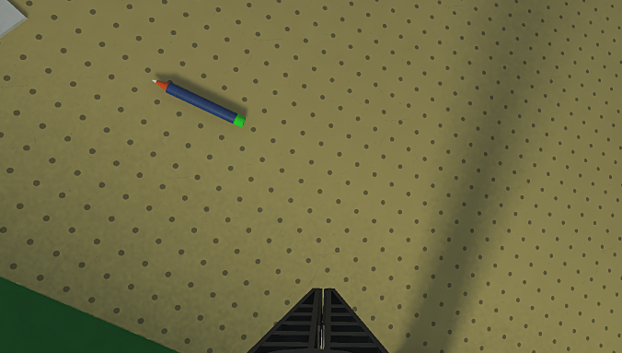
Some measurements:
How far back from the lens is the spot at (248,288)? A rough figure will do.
Approximately 16 inches.
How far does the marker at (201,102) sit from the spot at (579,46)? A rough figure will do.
Approximately 23 inches.
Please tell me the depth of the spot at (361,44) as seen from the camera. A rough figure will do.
Approximately 18 inches.
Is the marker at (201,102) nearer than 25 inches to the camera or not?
Yep.
